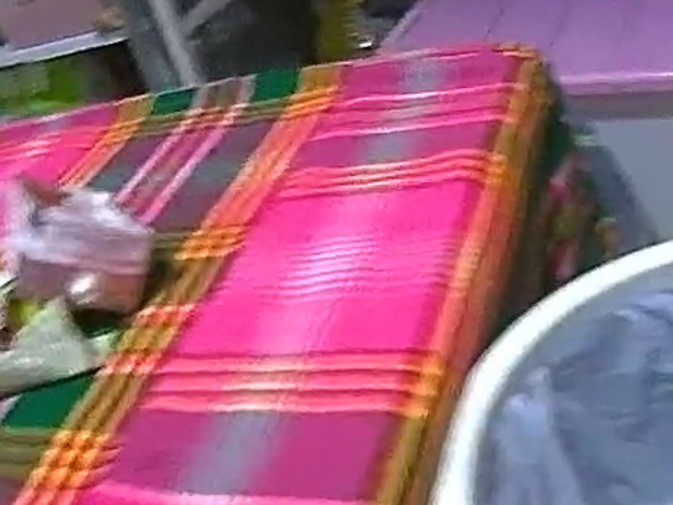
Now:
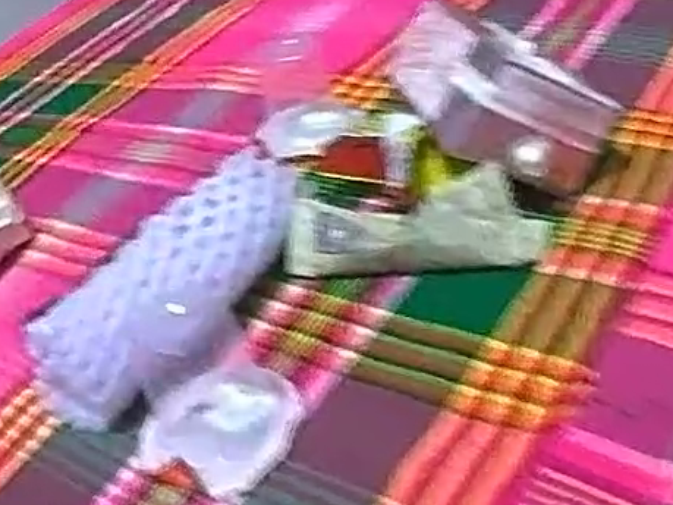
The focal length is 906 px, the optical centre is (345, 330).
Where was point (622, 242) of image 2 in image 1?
[160, 339]
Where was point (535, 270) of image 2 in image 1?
[98, 374]
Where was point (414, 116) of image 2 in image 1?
[7, 274]
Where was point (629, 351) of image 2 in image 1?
[150, 419]
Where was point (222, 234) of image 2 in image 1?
out of view
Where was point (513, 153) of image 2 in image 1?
[70, 288]
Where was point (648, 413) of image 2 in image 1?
[156, 460]
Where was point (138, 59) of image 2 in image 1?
out of view
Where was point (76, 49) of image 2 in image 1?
out of view
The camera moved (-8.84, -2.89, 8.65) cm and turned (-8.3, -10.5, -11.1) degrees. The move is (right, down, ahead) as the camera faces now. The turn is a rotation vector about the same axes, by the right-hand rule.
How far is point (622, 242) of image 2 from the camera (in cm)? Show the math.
In image 1: (160, 339)
Lens distortion: too large to triangulate
Depth by eye ≈ 27.2 cm
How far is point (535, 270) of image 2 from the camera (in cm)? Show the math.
In image 1: (98, 374)
Lens distortion: too large to triangulate
Depth by eye ≈ 27.3 cm
